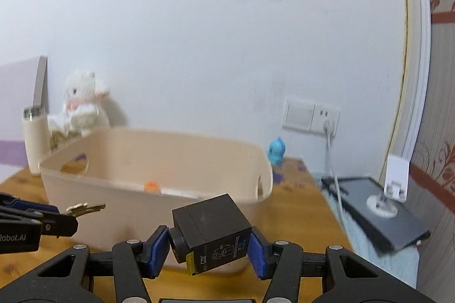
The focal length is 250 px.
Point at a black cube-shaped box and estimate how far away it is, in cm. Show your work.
Position in the image: (213, 231)
Endpoints: (171, 246), (248, 221)
Apparent span = √((248 - 171)² + (246 - 221)²) = 81 px
Real span ≈ 4.2 cm
Depth = focal length × real span / apparent span = 250 × 4.2 / 81 = 13.0 cm
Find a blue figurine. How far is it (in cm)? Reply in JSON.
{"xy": [276, 150], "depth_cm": 62.2}
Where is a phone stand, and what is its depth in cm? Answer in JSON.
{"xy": [391, 186], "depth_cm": 46.5}
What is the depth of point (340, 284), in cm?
6.1
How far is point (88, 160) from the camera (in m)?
0.389
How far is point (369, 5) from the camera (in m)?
0.477
